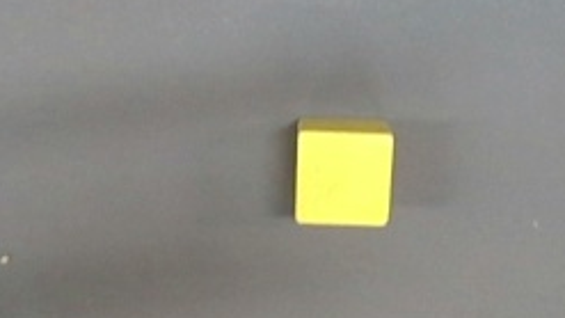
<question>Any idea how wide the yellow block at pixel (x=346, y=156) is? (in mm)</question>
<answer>51 mm.</answer>
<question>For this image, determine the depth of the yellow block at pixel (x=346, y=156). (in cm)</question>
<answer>46.7 cm.</answer>
